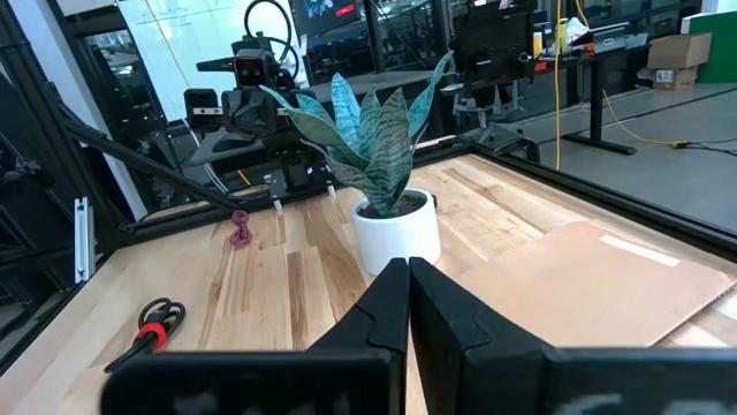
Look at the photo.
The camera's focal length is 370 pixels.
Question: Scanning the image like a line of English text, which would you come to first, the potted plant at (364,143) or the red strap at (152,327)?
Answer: the red strap

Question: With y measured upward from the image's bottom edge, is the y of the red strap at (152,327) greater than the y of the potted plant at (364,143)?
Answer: no

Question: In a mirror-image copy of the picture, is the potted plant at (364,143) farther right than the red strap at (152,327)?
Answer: no

